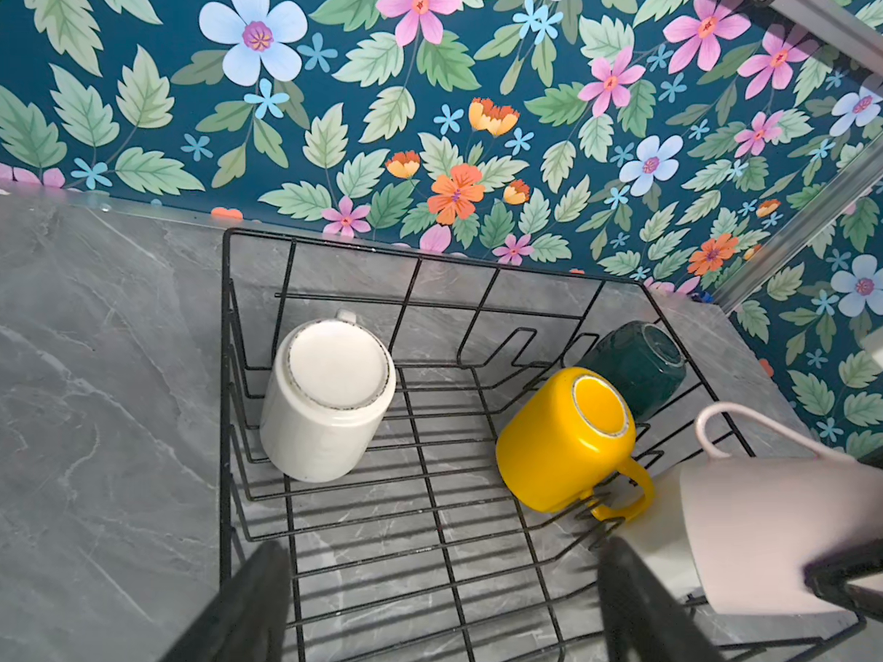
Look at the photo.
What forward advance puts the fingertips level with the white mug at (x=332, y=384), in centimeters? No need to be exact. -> Approximately 19 centimetres
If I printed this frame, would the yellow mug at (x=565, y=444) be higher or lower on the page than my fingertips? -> Higher
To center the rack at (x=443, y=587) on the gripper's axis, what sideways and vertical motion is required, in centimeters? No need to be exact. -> 1 centimetre left, then 25 centimetres down
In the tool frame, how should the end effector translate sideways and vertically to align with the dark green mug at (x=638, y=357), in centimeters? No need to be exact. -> 17 centimetres right / 16 centimetres down
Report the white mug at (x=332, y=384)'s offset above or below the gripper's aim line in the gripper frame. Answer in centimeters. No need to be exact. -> 11 centimetres down
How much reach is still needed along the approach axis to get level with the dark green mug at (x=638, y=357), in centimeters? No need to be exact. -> Approximately 30 centimetres
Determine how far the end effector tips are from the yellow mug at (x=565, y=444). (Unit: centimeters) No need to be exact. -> Approximately 29 centimetres
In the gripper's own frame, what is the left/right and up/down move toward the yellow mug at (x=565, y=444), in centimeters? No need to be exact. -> 8 centimetres right / 18 centimetres down
